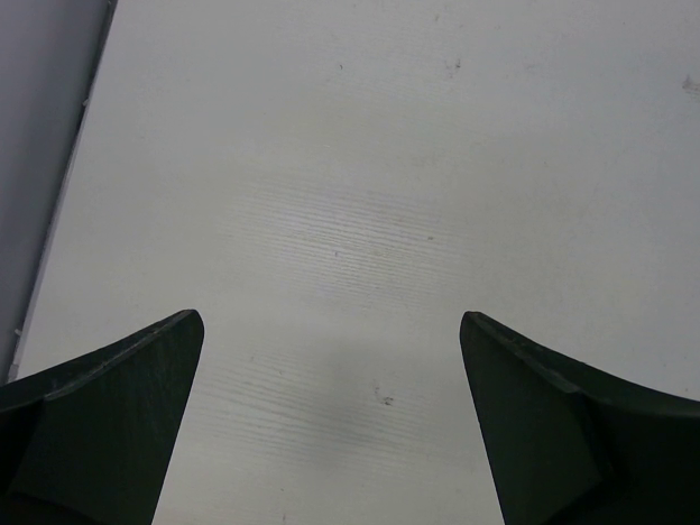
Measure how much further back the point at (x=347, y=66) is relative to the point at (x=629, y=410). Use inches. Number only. 11.6
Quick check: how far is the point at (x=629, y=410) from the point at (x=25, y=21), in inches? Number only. 17.5
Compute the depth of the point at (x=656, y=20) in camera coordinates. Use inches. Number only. 14.3
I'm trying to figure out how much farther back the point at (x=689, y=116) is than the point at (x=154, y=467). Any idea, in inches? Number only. 9.5
